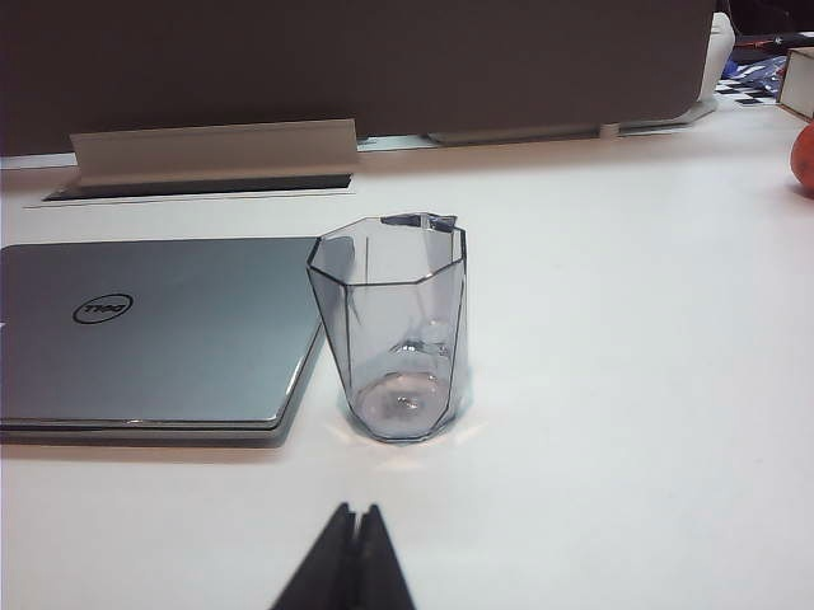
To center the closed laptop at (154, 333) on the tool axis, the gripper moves 16.9 centimetres left and 13.7 centimetres down.
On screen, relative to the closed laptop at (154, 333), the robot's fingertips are lower.
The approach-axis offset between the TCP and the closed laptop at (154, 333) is 25.3 centimetres.
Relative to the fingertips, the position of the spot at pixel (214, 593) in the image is lower.
